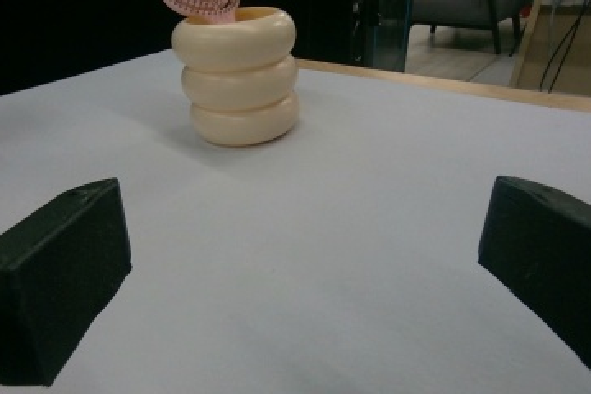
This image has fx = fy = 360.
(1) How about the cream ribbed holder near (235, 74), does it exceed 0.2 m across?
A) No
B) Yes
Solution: A
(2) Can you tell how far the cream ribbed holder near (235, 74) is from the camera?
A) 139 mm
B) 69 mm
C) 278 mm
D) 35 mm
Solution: C
